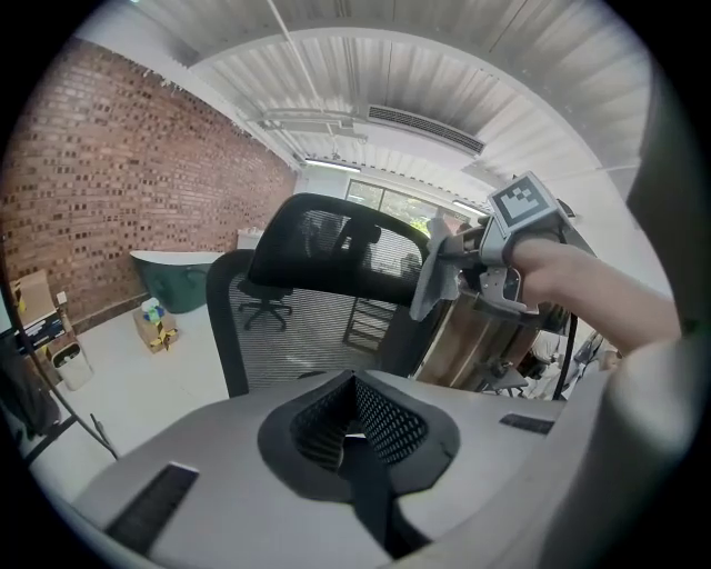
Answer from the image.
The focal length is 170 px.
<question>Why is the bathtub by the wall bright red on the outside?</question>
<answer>It isn't red; it's dark green.</answer>
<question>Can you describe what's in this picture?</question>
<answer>A fisheye view of a bright room with a brick wall and a green bathtub, where a hand-held gripper with a square marker on it holds a grey cloth against a black mesh office chair.</answer>
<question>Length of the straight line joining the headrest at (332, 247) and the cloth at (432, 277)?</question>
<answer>I get 16.6 cm.</answer>
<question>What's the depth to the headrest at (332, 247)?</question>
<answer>It's about 25.1 cm away.</answer>
